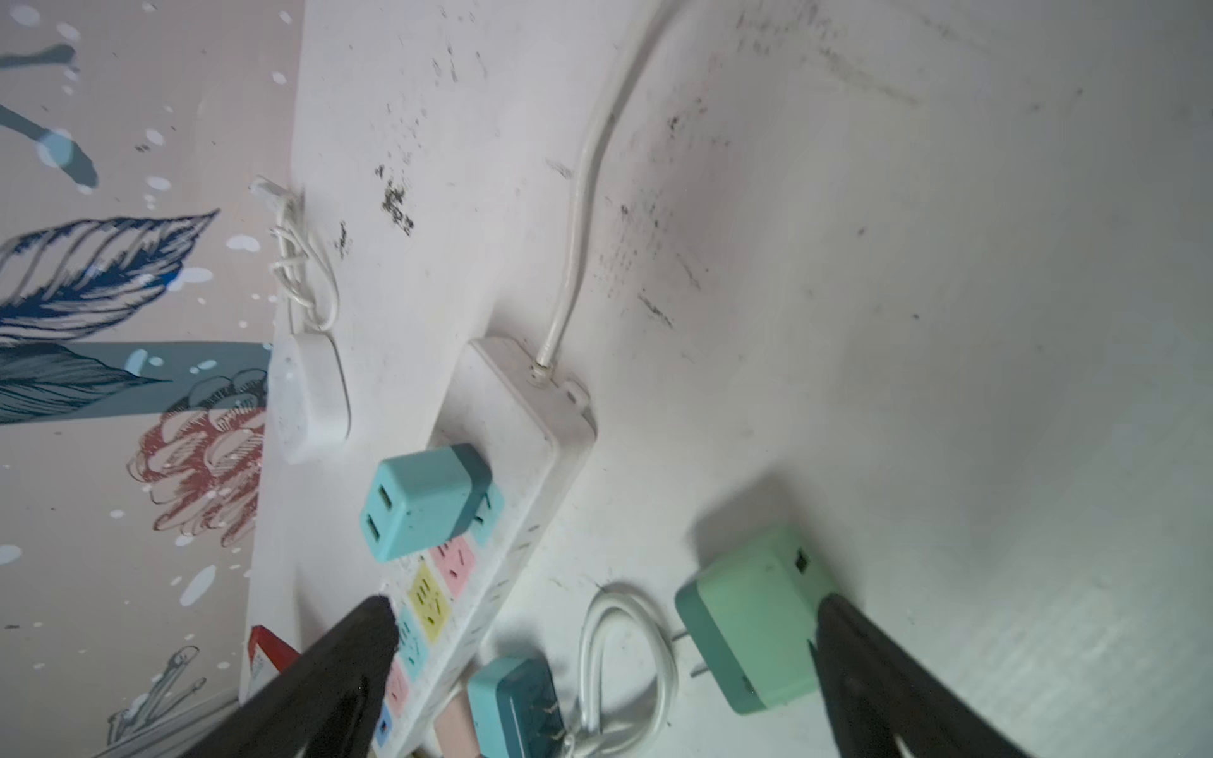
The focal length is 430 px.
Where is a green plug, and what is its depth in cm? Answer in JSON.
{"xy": [755, 616], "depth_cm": 13.5}
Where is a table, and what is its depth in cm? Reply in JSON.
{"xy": [920, 329], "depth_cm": 12.6}
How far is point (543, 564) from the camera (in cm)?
23.2
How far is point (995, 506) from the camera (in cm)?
11.8
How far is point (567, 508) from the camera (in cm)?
21.9
